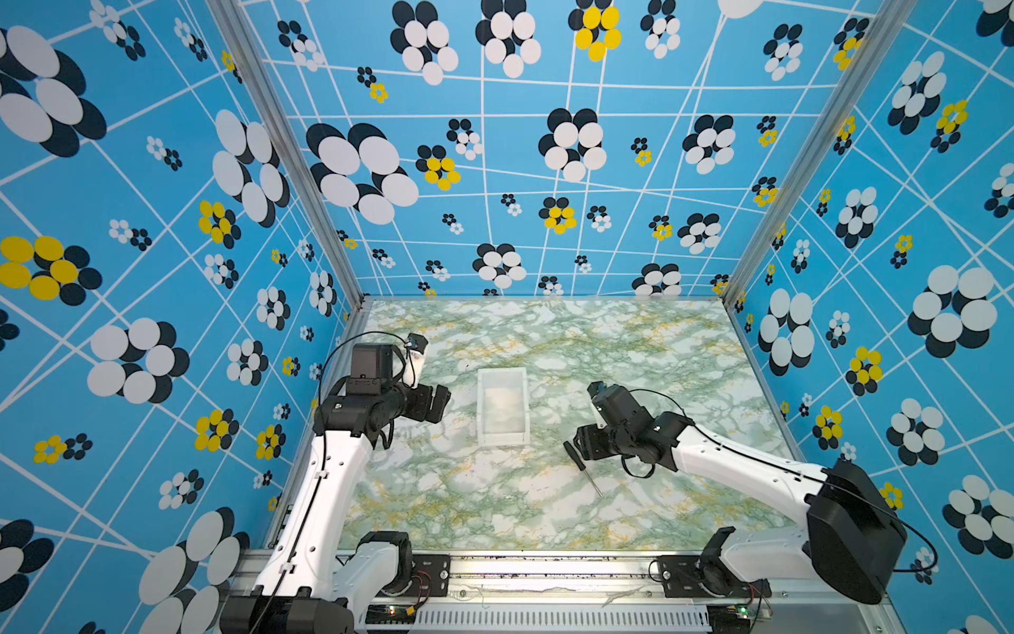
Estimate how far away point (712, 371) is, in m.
1.049
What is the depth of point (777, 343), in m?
1.043
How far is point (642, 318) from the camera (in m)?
1.174
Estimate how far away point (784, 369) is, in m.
1.003
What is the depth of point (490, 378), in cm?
95.7
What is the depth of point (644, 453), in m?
0.611
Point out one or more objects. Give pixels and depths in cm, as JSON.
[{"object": "white translucent plastic bin", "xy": [504, 408], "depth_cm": 98.2}]
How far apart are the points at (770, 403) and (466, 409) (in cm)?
80.8
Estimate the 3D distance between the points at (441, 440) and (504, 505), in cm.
21.2
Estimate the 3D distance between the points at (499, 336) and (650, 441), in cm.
61.5
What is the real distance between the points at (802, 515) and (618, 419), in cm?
27.7
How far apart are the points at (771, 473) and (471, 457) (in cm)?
61.4
